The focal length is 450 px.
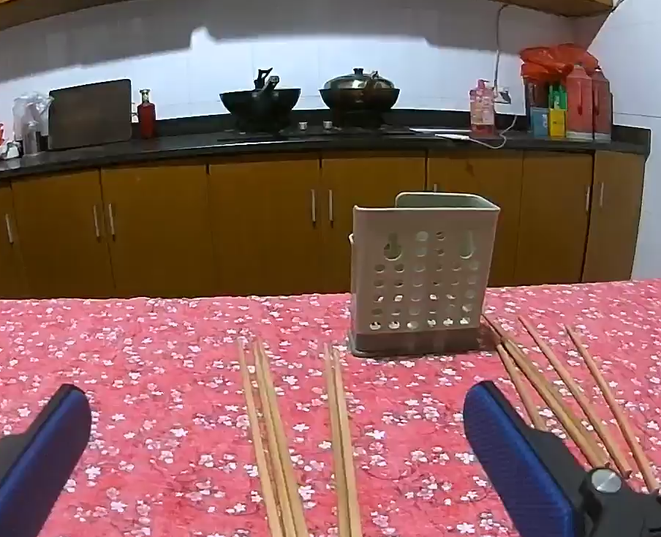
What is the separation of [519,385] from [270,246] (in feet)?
4.105

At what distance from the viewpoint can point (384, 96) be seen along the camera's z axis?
163.7 centimetres

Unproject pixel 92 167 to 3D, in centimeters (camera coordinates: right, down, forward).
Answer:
(-80.2, -34.7, 134.8)

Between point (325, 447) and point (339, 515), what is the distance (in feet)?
0.222

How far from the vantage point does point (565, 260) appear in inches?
69.22

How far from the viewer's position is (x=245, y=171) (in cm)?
144.4

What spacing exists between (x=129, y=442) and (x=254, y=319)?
0.732 ft

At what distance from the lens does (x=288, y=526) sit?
0.750 feet

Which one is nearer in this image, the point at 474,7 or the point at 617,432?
the point at 617,432

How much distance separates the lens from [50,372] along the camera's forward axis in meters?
0.364

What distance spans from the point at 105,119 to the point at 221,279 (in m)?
0.954

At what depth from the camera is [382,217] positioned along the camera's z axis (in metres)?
0.373

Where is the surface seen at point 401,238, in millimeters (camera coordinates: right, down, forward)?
(61, -26, 383)

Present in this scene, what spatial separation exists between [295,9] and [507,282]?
59.02 inches

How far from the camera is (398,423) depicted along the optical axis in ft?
1.068

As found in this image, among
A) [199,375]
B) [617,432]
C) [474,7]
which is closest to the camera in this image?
[617,432]

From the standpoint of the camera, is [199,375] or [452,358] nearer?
[199,375]

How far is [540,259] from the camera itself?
5.694 feet

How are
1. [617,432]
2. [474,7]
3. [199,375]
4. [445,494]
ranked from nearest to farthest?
[445,494]
[617,432]
[199,375]
[474,7]

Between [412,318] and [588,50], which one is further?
[588,50]

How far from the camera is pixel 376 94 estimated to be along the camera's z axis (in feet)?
5.322

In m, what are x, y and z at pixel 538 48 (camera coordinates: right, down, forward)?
(1.108, -1.118, 1.954)

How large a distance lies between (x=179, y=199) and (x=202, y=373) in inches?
45.78
